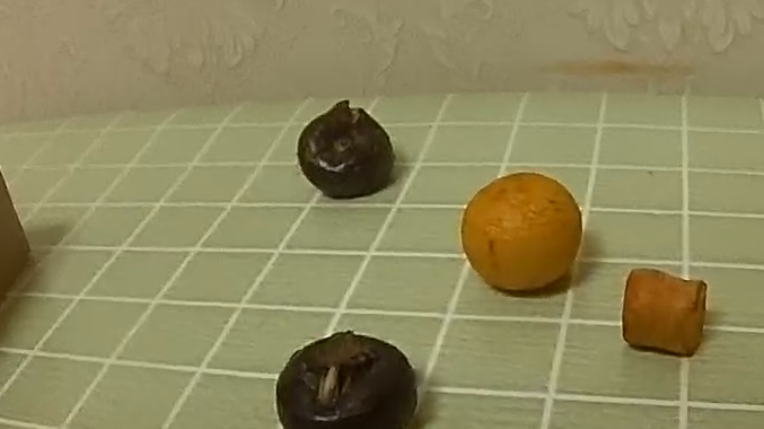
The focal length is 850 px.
Is the small chunk at (666, 309) less broad than 1 centimeter? Answer in JSON. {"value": false}
Identify the direction, left or right, in which the small chunk at (666, 309) must move to be horizontally centred in the picture. Answer in JSON. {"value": "left"}
